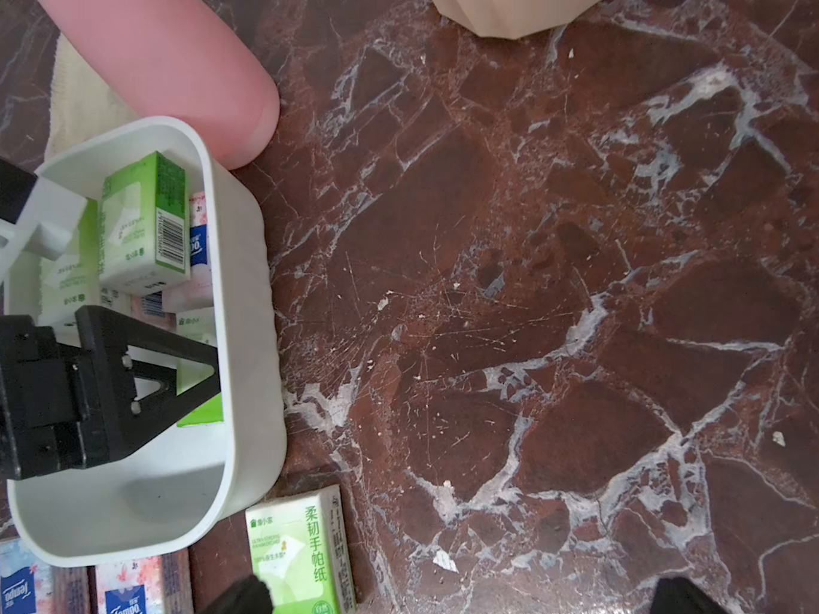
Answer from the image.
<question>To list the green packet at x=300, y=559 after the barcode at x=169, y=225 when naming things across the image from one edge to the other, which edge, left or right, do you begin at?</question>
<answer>left</answer>
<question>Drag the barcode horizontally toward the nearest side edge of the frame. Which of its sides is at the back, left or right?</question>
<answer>right</answer>
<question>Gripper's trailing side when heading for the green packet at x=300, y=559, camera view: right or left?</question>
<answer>right</answer>
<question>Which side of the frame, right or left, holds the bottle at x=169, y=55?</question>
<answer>left</answer>
